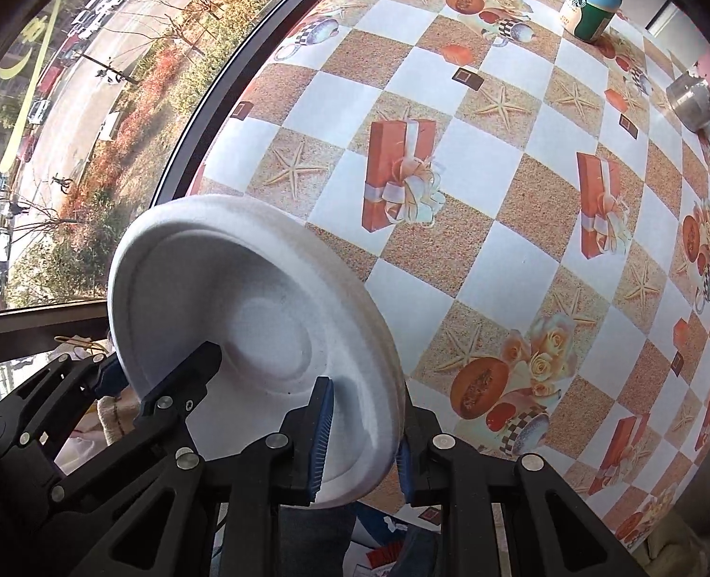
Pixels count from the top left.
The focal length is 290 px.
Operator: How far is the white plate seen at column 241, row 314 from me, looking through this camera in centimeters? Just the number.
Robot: 14.9
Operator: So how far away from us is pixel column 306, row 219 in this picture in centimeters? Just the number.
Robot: 22.6
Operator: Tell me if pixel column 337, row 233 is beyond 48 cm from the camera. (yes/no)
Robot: No.
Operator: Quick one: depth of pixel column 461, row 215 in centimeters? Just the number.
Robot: 20.4
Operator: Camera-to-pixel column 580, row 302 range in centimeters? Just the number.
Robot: 18.5
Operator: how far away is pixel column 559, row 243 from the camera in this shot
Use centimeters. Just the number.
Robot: 18.8
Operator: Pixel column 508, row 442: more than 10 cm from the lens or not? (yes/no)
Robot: Yes.
